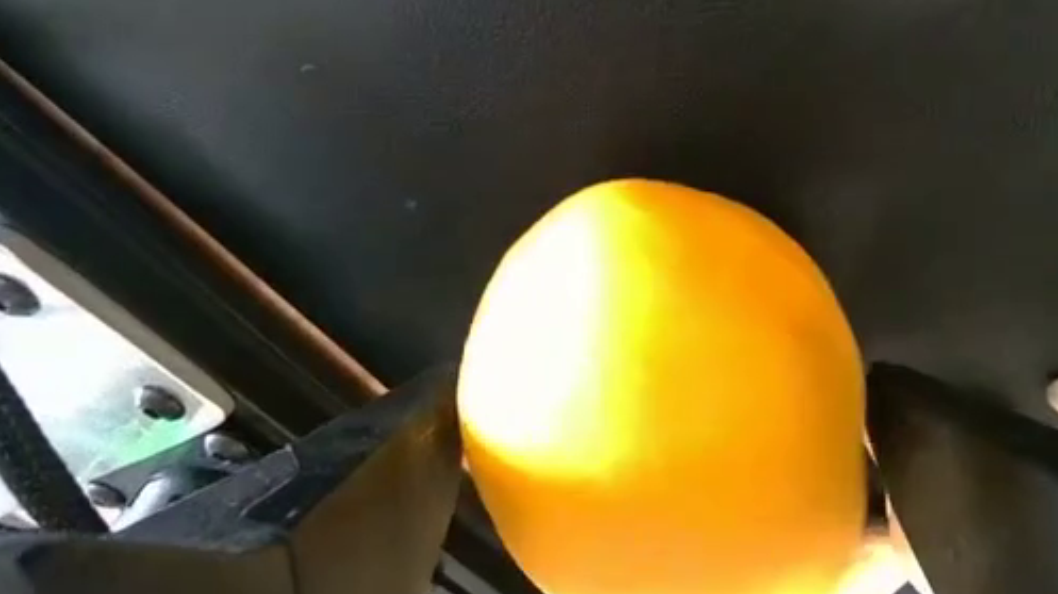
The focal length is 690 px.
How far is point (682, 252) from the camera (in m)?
0.091
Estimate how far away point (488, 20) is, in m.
0.105
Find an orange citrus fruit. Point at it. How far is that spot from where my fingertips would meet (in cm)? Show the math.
Where the fingertips would meet: pixel (670, 390), depth ≈ 11.0 cm
Orange citrus fruit: pixel (658, 403), depth ≈ 8.6 cm
Ahead = object depth − fingertip depth = 8.6 − 11.0 = -2.4 cm
Right of the fingertips ≈ -0.4 cm
Down from the fingertips ≈ -0.2 cm
Total distance = √(ahead² + right² + down²) = √((-2.4)² + (-0.4)² + (-0.2)²) = 2.4 cm
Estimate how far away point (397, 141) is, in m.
0.121
